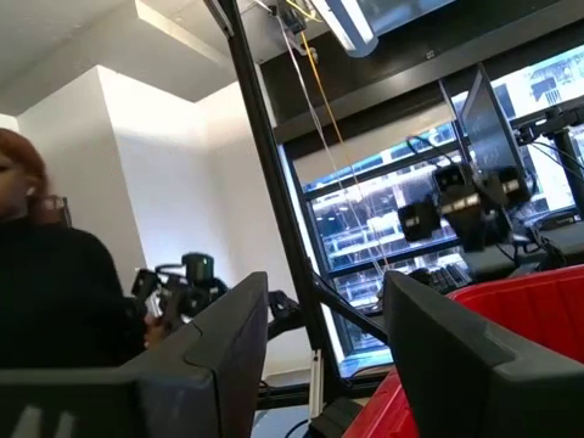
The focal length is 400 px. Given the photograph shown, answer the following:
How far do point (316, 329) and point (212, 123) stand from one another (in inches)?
132.76

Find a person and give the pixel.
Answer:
[7,280]

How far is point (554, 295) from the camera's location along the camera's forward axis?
45.2 centimetres

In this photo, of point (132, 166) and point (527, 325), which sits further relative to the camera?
point (132, 166)

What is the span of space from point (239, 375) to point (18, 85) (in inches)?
146.52

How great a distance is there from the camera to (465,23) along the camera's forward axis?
10.413 feet

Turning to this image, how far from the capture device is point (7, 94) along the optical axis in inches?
119.39

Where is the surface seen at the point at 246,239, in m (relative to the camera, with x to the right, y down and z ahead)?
(-0.437, 0.194, 3.804)

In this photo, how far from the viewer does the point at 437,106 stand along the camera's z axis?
11.239 ft

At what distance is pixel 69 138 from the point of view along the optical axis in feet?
10.174

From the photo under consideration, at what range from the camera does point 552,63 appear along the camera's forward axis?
10.452ft

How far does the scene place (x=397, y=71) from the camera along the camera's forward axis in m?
3.368

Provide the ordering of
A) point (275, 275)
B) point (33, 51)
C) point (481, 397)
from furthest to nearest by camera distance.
point (275, 275)
point (33, 51)
point (481, 397)

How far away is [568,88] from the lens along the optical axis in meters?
3.157

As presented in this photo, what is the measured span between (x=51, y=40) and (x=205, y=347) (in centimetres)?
336.3

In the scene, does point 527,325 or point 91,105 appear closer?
point 527,325

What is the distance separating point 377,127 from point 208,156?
1665 mm

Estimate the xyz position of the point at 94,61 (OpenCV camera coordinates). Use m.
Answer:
(-1.482, -1.181, 2.940)
